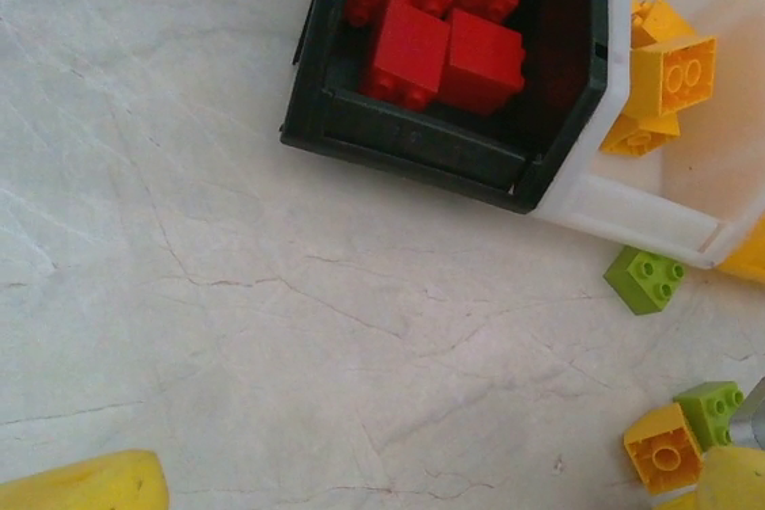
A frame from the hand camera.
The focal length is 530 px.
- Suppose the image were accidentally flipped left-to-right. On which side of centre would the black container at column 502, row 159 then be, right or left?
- Left.
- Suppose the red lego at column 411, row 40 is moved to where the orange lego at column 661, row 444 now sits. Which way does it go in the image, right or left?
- Right.
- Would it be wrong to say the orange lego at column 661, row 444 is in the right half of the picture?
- No.
